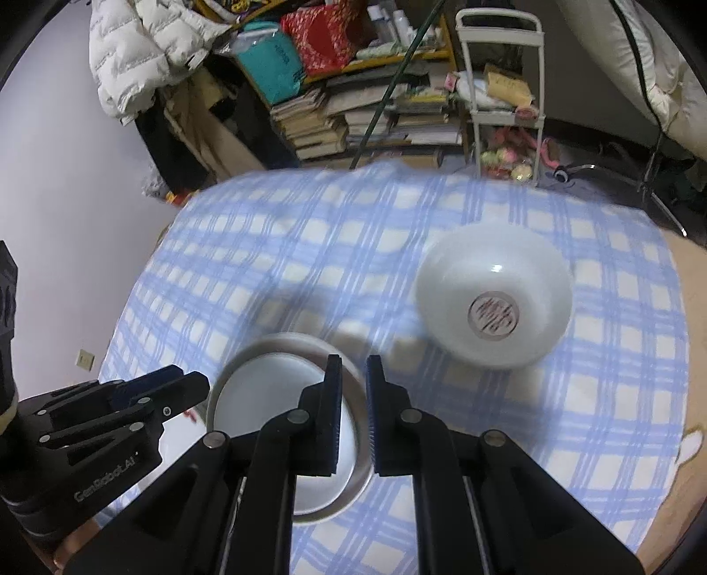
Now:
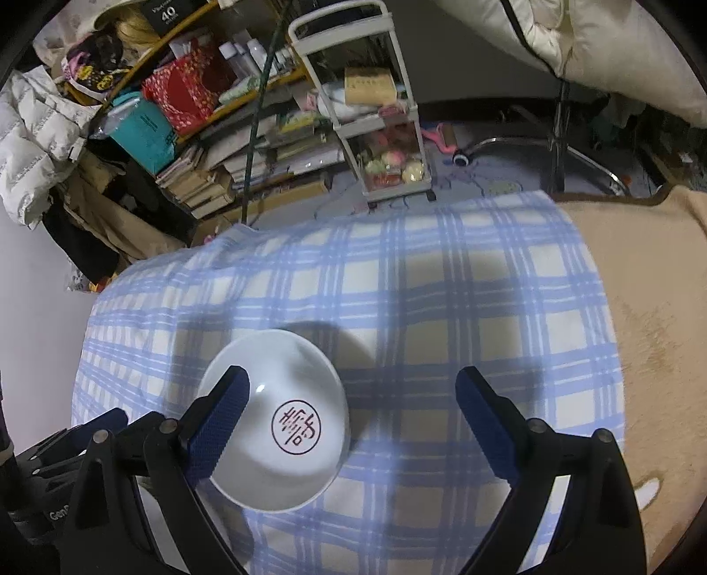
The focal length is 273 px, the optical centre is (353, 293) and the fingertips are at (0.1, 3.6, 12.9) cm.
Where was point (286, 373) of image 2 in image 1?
[512, 261]
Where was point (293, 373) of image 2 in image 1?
[518, 263]
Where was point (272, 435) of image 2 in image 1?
[467, 321]
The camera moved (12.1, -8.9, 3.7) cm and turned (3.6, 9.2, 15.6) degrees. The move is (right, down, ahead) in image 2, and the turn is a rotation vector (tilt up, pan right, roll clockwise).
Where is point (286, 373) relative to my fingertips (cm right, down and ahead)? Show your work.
Match in image 1: (512, 261)
Lens distortion: too large to triangulate
Depth ≈ 18.0 cm
Right of the camera ≈ -4.6 cm
Down from the camera ≈ 5.5 cm
Offset = (right, down, depth) - fingertips = (-4.6, 5.5, 18.0) - (0.1, 3.6, 12.9) = (-4.7, 1.9, 5.1) cm
Would the fingertips close on that exact spot? no
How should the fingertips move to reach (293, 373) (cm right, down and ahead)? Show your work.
Match in image 1: (518, 263)
Lens distortion: too large to triangulate
Depth ≈ 17.8 cm
Right of the camera ≈ -4.1 cm
Down from the camera ≈ 5.5 cm
Offset = (right, down, depth) - fingertips = (-4.1, 5.5, 17.8) - (0.1, 3.6, 12.9) = (-4.2, 1.9, 4.9) cm
Would the fingertips close on that exact spot? no
